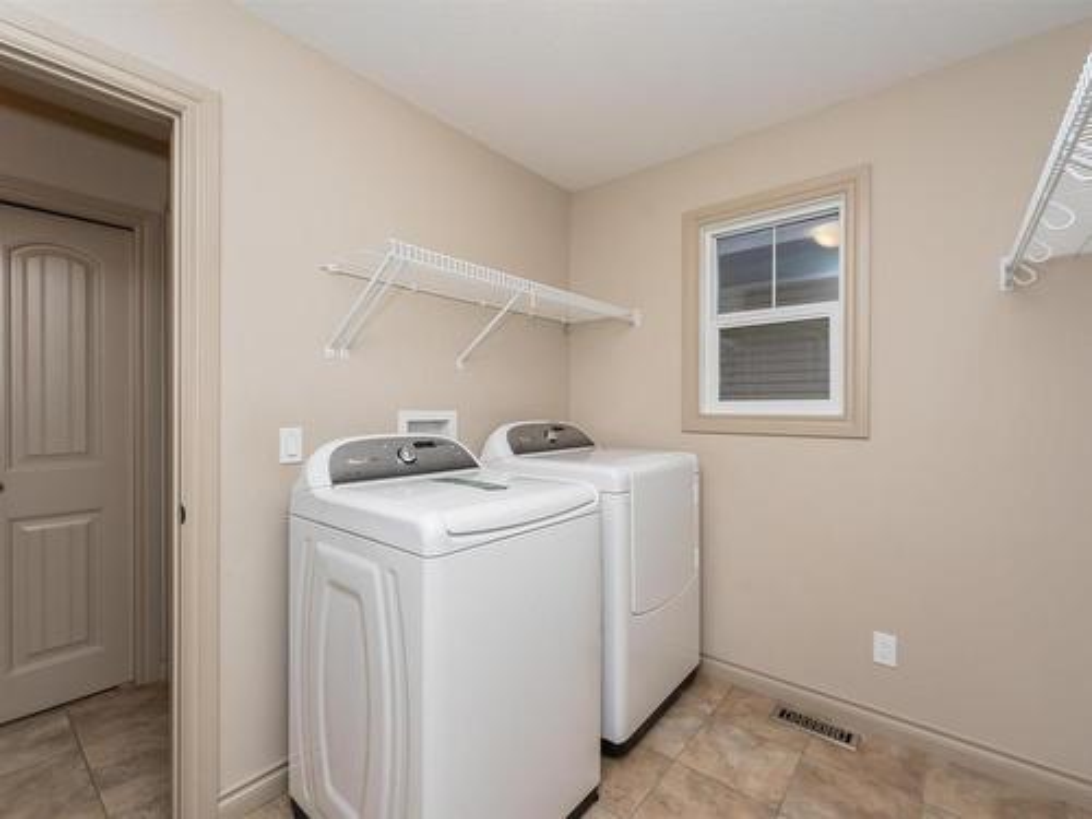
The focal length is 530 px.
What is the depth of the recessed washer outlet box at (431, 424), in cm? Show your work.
Edges: (397, 423), (458, 424)
True size ≈ 24.6 cm
Size in pixels = √((458 − 397)² + (424 − 423)²) = 61 px
Depth = focal length × true size ÷ size in pixels = 530 × 24.6 ÷ 61 = 213.7 cm
